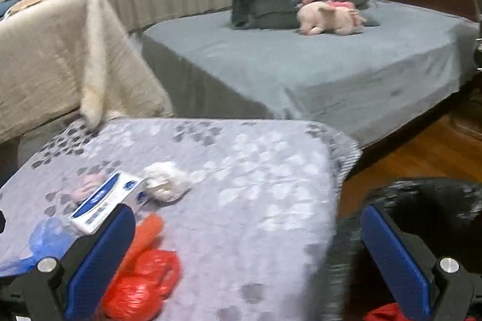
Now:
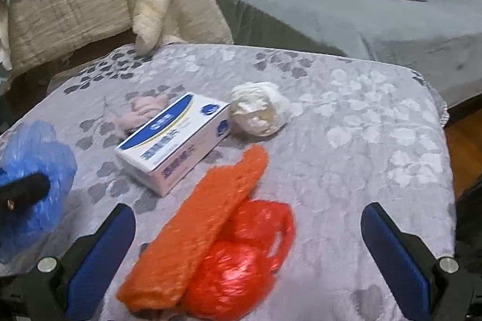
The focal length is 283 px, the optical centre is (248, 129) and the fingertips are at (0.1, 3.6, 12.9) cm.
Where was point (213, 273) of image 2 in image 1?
[121, 295]
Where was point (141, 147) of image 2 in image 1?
[85, 216]
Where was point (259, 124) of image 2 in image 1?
[164, 193]
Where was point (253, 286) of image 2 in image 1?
[146, 304]
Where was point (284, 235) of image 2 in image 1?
[171, 272]
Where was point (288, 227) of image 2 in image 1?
[174, 266]
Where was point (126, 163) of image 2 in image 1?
[77, 228]
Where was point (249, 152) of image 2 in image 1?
[147, 218]
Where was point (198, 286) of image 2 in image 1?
[113, 304]
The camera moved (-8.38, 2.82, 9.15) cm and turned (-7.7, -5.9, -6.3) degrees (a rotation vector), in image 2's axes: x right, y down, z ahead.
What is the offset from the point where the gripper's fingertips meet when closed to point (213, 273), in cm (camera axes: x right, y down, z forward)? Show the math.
In image 1: (121, 295)
Lens distortion: too large to triangulate
Depth by eye ≈ 13.0 cm
Right of the camera ≈ -1.8 cm
Down from the camera ≈ 7.4 cm
Offset = (right, down, depth) − fingertips = (-1.8, 7.4, 13.0) − (0.1, 3.6, 12.9) = (-1.9, 3.8, 0.1) cm
Between the fingers? no
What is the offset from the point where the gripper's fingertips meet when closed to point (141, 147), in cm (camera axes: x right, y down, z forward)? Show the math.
In image 1: (85, 216)
Lens distortion: too large to triangulate
Depth by eye ≈ 22.5 cm
Right of the camera ≈ -9.0 cm
Down from the camera ≈ 1.5 cm
Offset = (right, down, depth) − fingertips = (-9.0, 1.5, 22.5) − (0.1, 3.6, 12.9) = (-9.1, -2.1, 9.6) cm
Between the fingers? no
